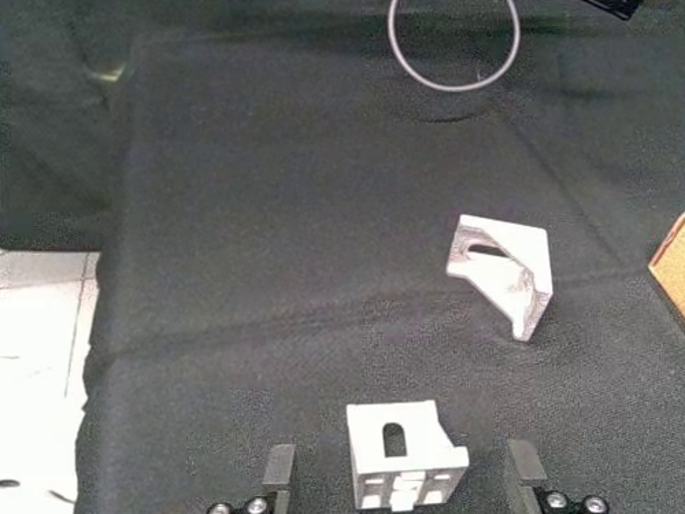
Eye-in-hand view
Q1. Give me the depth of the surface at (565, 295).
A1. 26.0 cm.

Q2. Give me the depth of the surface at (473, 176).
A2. 31.5 cm.

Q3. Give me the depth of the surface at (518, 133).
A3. 34.3 cm.

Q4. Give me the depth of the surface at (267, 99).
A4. 35.7 cm.

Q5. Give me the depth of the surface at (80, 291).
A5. 114.7 cm.

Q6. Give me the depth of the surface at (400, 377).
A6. 22.9 cm.

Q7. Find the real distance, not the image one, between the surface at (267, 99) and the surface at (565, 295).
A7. 22.1 cm.

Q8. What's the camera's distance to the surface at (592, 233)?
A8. 28.8 cm.

